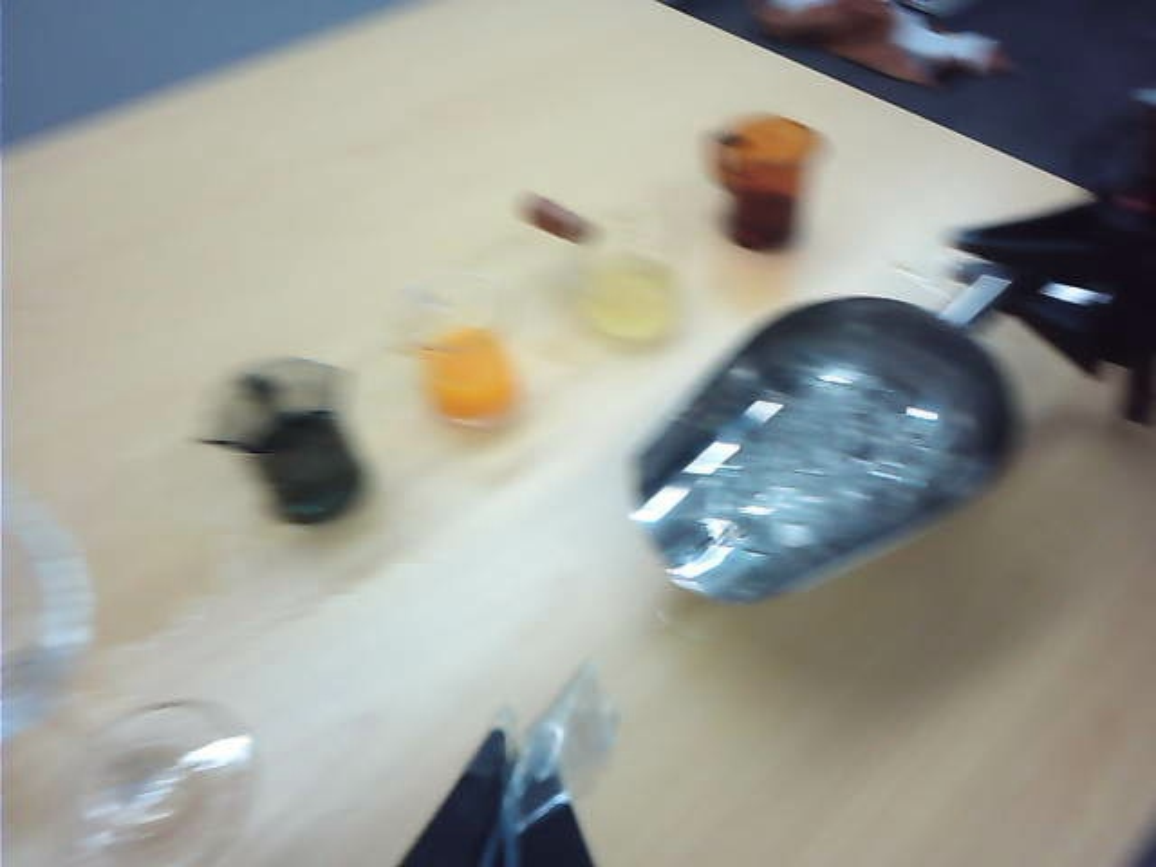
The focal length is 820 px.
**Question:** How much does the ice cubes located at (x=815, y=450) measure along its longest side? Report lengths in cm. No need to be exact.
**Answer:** 13 cm.

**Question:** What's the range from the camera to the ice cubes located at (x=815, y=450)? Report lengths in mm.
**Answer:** 341 mm.

